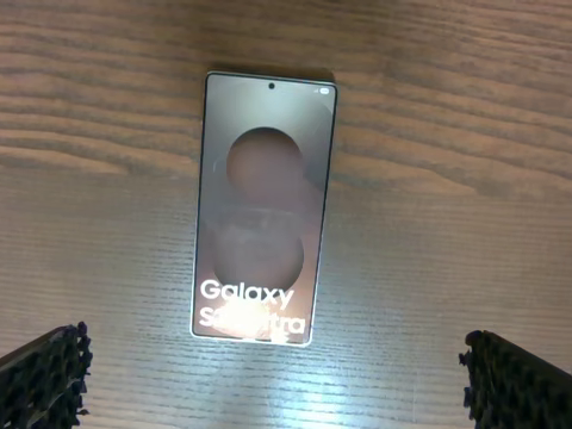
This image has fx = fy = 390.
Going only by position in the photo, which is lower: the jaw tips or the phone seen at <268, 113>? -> The jaw tips.
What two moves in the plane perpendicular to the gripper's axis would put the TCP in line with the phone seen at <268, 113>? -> Left: 1.0 centimetres / up: 2.7 centimetres.
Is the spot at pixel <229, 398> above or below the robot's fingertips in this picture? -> Below.
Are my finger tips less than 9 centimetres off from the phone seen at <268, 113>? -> No.
